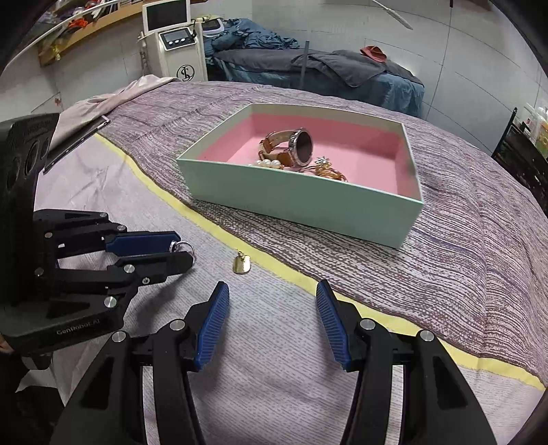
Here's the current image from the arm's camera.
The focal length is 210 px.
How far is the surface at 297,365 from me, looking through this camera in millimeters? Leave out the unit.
100
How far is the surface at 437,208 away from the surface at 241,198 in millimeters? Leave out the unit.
191
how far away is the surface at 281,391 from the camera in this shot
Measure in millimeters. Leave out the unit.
90
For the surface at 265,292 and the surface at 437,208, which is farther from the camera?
surface at 437,208
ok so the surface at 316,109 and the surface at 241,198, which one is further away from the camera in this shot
surface at 316,109
